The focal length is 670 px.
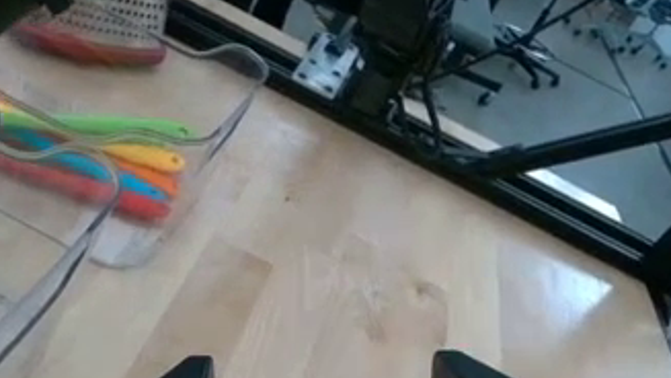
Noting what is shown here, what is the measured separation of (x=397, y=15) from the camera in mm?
673

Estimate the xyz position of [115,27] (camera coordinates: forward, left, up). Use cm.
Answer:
(58.7, 19.6, 14.3)

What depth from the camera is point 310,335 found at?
1.416 ft

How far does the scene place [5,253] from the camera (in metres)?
0.363

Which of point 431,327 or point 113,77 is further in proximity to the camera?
point 113,77

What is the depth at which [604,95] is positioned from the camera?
4601 mm

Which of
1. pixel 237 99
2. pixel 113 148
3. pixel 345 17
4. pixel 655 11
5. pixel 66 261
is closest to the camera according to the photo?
pixel 66 261

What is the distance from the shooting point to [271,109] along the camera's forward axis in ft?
2.213

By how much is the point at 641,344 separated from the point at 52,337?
52.5 cm

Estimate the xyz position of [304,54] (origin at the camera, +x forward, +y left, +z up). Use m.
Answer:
(0.801, 0.039, 0.156)

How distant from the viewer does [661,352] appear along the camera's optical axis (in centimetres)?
63.7

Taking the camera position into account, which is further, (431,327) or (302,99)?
(302,99)

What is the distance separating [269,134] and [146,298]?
276 millimetres

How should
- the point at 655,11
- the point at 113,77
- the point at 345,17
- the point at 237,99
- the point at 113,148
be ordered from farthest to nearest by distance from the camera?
the point at 655,11 → the point at 345,17 → the point at 237,99 → the point at 113,77 → the point at 113,148

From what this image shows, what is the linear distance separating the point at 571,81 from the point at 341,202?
431.5 cm

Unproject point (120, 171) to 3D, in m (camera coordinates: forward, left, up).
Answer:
(0.451, 0.150, 0.012)

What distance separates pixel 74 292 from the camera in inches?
14.41

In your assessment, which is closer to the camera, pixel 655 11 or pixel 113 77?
pixel 113 77

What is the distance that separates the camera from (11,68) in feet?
1.709

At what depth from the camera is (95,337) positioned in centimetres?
34.6

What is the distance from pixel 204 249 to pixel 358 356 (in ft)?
0.417

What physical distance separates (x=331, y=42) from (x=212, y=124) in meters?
0.257

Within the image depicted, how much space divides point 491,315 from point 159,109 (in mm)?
329
